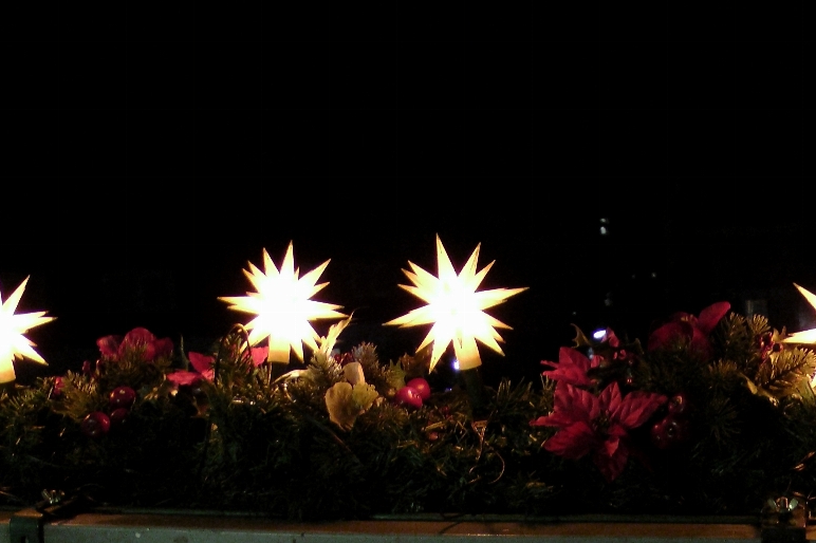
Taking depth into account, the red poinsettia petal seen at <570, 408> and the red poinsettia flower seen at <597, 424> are one inch apart.
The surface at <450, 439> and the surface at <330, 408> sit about five inches from each other.
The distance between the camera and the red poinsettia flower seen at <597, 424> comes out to forty-two inches.
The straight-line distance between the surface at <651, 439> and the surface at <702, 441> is two inches.
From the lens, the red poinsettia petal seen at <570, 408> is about forty-two inches away.
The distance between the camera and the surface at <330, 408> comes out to forty-three inches.
